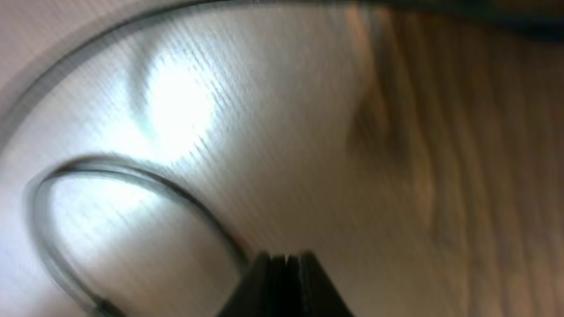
- Do you think point (362, 55) or point (45, 244) is closer to the camera?
- Point (362, 55)
- Distance from point (30, 288) to point (45, 244)? Answer in cm. A rough figure will do.
- Approximately 5 cm
- Work out how far point (479, 120) is from the camera's viewpoint. Answer in cm. A rough figure will do.
- Approximately 14 cm
- Compared with point (84, 52), is point (344, 314) closer to the camera?
- Yep
- quick q: point (231, 303) farther from cam than point (30, 288)?
- Nope
